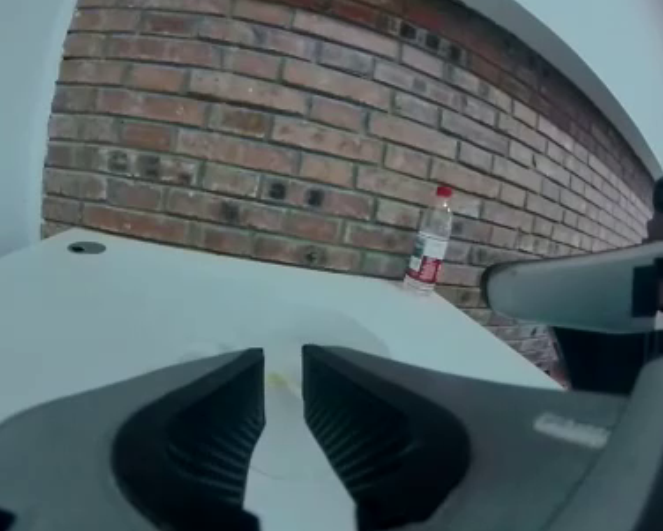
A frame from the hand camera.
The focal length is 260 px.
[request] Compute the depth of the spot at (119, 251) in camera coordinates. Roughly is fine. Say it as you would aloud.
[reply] Thirty-seven centimetres
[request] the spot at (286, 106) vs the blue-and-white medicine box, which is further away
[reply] Not in view
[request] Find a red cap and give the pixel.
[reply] (445, 193)
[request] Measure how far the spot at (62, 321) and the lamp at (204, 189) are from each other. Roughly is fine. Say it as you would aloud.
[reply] No lamp in this image
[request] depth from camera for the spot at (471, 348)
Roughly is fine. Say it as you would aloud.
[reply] Forty centimetres
